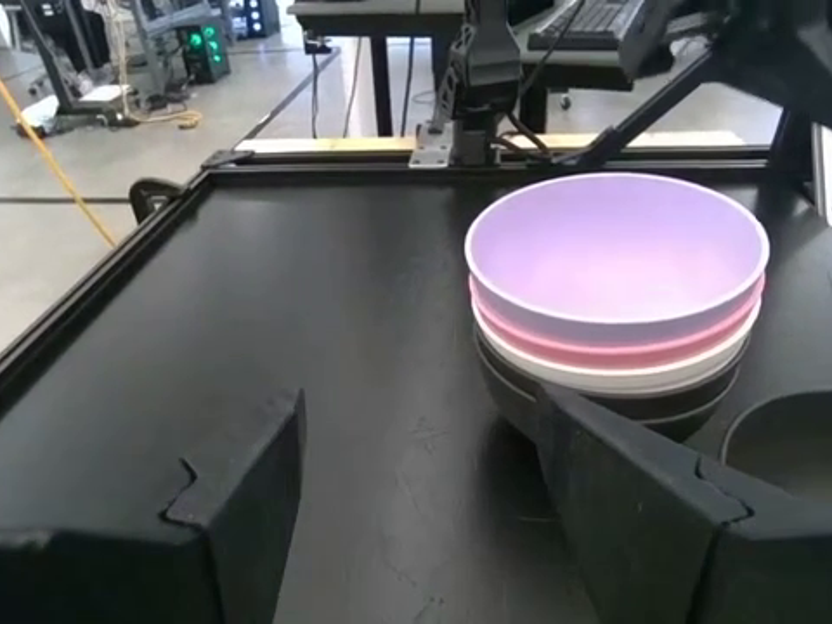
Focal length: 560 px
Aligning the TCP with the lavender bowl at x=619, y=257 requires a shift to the right.
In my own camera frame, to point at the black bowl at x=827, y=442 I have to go down.
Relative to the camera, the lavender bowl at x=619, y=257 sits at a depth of 35 cm.
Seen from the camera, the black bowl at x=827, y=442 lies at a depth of 30 cm.
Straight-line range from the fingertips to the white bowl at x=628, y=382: 20 cm.
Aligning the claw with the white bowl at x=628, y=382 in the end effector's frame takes 11 cm right and 7 cm down.
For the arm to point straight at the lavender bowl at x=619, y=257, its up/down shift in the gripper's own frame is 3 cm down.
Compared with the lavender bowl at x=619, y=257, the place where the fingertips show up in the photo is lower.
